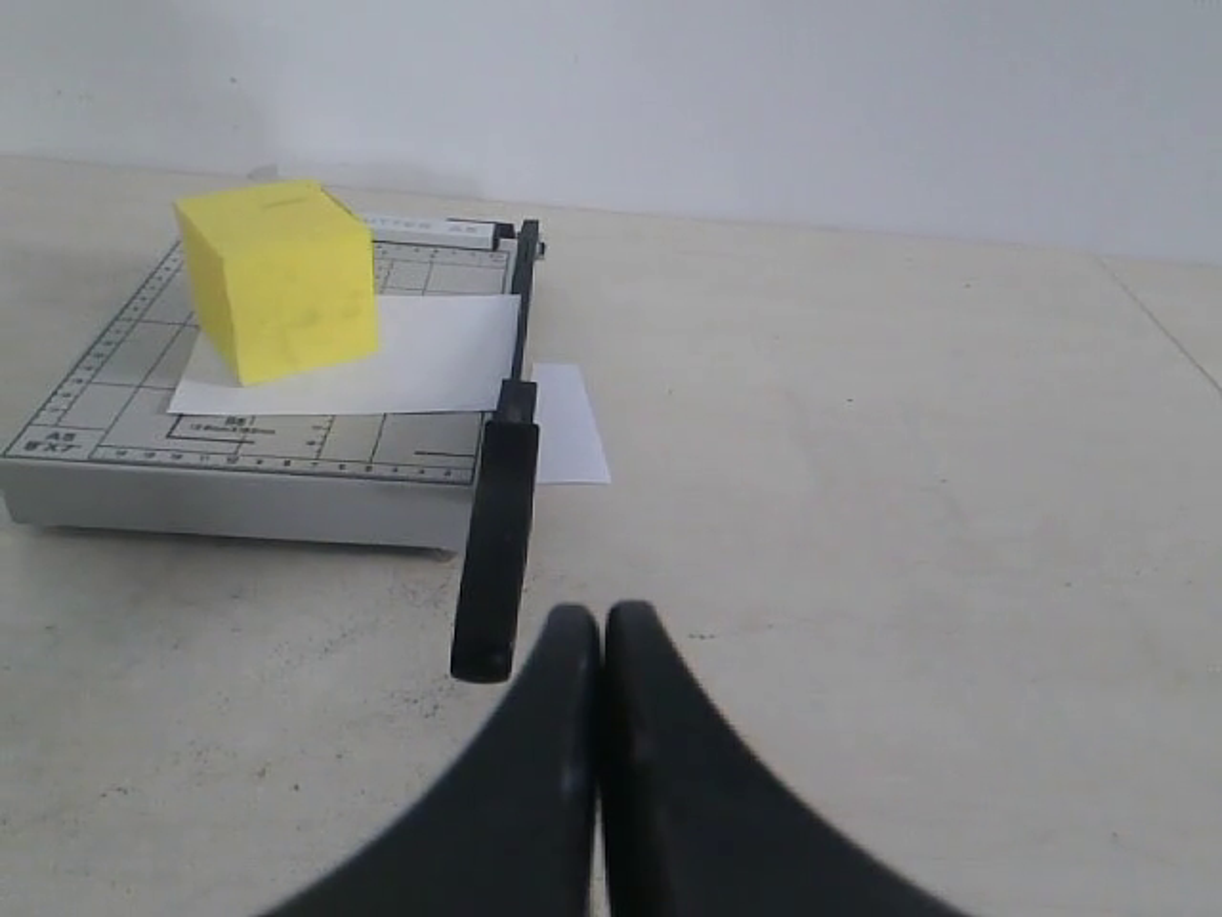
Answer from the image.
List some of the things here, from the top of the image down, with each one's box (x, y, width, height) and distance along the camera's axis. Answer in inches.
- yellow cube: [176, 181, 204, 205], 14.9 in
- gray paper cutter: [0, 216, 542, 334], 14.1 in
- white paper sheet: [168, 296, 349, 119], 17.1 in
- white paper sheet: [533, 363, 78, 122], 17.7 in

